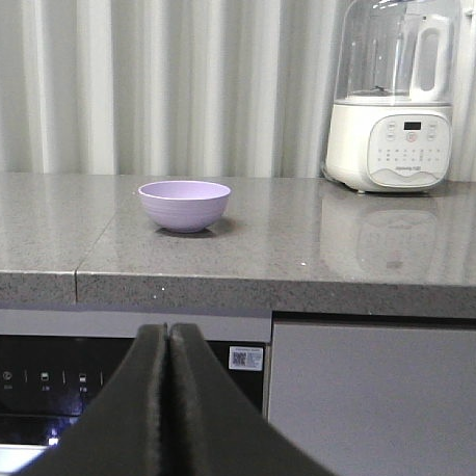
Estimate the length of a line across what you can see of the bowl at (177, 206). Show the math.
Actual span ≈ 11.1 cm
Opposite edges: (143, 206), (225, 206)
Span in the image = 225 − 143 = 82 px
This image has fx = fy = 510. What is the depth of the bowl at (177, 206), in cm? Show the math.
Depth = focal length × actual span / span in the image = 510 × 11.1 / 82 = 69.0 cm
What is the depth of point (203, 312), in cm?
58.9
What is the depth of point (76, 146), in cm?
121.6
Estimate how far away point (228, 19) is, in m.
1.084
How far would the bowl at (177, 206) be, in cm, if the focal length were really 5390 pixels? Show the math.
Depth = focal length × actual span / span in the image = 5390 × 11.1 / 82 = 729.6 cm
